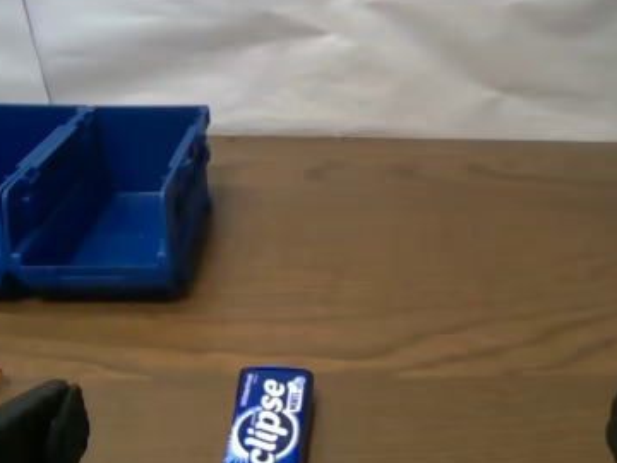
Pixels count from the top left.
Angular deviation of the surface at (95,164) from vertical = 2 degrees
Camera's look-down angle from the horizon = 33 degrees
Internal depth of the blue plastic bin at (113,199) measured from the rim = 7.9 centimetres
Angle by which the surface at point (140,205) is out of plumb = 89 degrees
